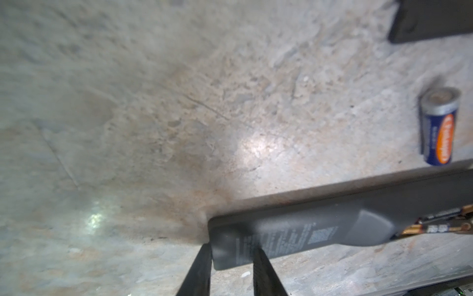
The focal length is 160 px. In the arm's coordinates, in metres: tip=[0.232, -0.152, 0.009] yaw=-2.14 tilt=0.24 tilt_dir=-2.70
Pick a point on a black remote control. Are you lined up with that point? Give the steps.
Black remote control: at (307, 231)
Spot straight below the gripper: (227, 253)
Gap right in the image ≈ 0.044 m
Gap up in the image ≈ 0.013 m
Image right, in the arm's axes = (cos(yaw), sin(yaw)) = (cos(-2.14), sin(-2.14)) = (-0.539, -0.842)
Image up, in the arm's axes = (-sin(yaw), cos(yaw)) = (0.842, -0.539)
Move = gap right · image right + gap up · image up = 0.044 · (-0.539, -0.842) + 0.013 · (0.842, -0.539) = (-0.013, -0.044) m
Goal = tip + move = (0.232, -0.152) + (-0.013, -0.044) = (0.219, -0.196) m
Distance to move = √((-0.013)² + (-0.044)²) = 0.046 m
Lined up (within 0.02 m)? 0.046 ≥ 0.02, so no
